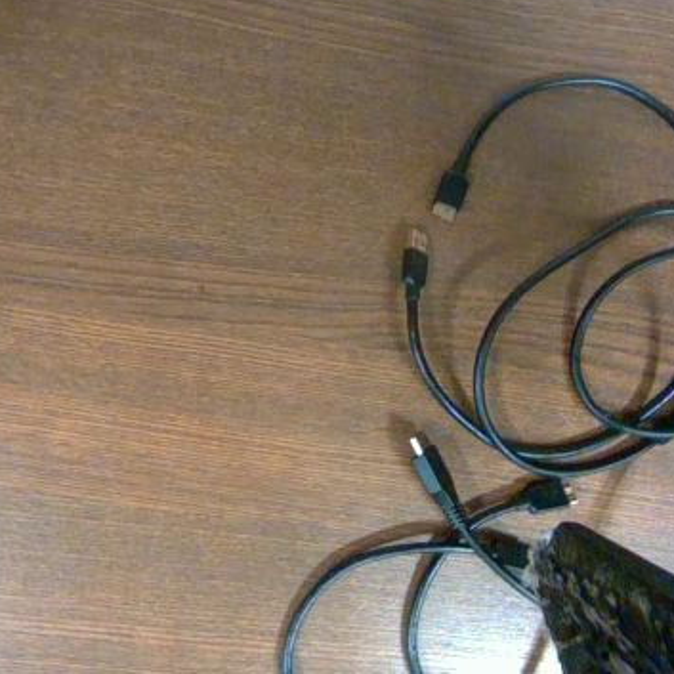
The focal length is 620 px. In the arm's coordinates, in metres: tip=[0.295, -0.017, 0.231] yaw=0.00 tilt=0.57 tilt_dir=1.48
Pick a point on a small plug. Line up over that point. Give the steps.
Small plug: pixel (455, 184)
Where the gripper would land: (230, 442)
Error right in the picture ≈ 0.125 m
Error up in the picture ≈ 0.146 m
Picture right, in the arm's axes = (cos(yaw), sin(yaw)) = (cos(0.00), sin(0.00)) = (1.000, 0.000)
Picture up, in the arm's axes = (-sin(yaw), cos(yaw)) = (0.000, 1.000)
Move = error right × picture right + error up × picture up = 0.125 × (1.000, 0.000) + 0.146 × (0.000, 1.000) = (0.125, 0.146) m
Goal = tip + move = (0.295, -0.017) + (0.125, 0.146) = (0.420, 0.129) m
Length of the move = √(0.125² + 0.146²) = 0.192 m
Lined up to begin with (within 0.02 m)? 0.192 ≥ 0.02, so no
